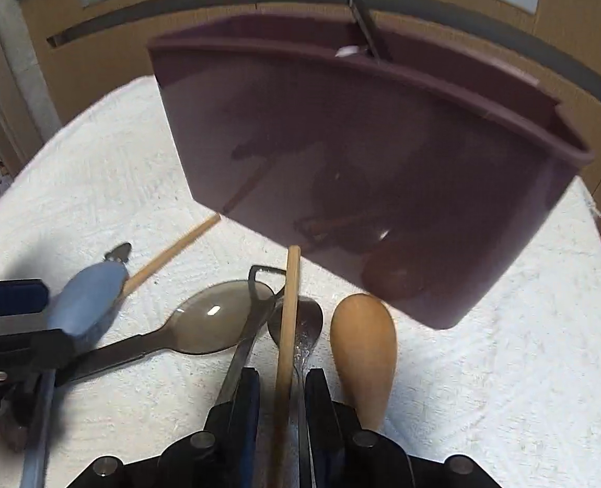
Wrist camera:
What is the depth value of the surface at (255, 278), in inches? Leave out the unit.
6.2
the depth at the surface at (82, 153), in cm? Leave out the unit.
24.5
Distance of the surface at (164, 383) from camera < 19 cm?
Yes.
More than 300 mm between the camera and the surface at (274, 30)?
No.
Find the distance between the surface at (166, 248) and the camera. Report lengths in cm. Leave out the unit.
16.9
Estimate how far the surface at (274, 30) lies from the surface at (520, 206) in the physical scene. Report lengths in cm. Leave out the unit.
15.7
